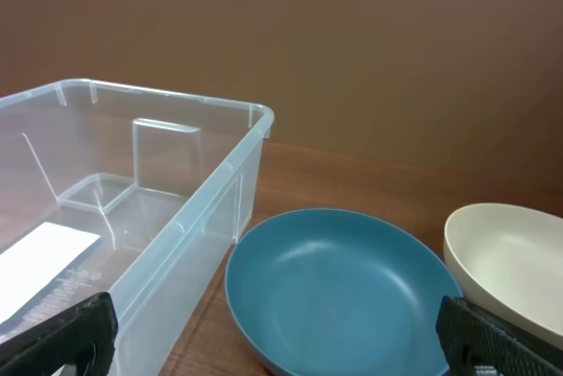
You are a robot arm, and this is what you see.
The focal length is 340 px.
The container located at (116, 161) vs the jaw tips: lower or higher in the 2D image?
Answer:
higher
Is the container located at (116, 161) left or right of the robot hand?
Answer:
left
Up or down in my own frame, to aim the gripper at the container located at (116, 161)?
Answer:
down
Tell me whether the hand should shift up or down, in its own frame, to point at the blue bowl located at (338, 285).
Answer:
down
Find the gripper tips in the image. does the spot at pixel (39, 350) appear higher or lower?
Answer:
lower
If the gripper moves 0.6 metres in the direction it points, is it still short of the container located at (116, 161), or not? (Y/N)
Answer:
N
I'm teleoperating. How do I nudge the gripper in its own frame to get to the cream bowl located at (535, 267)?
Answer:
right: 11.0 inches, down: 6.6 inches, forward: 9.3 inches
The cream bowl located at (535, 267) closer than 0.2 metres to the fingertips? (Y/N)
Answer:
N
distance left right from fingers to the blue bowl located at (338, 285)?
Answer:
right: 2.0 inches
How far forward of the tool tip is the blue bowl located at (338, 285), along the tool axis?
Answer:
around 7.7 inches
